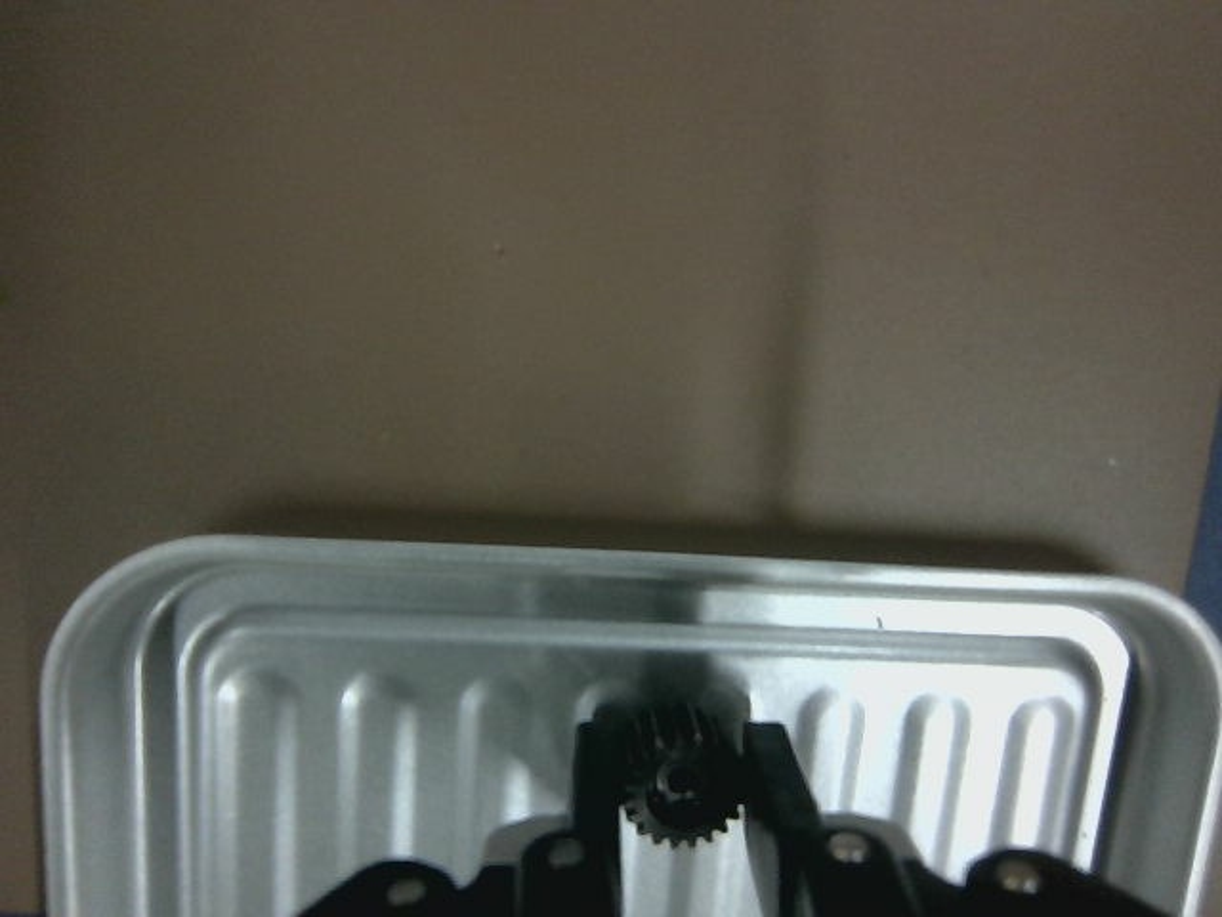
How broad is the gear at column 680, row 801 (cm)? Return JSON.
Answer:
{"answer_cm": 1.6}
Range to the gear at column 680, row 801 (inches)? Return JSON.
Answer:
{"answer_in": 5.4}
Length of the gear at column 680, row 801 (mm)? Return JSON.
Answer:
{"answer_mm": 23}
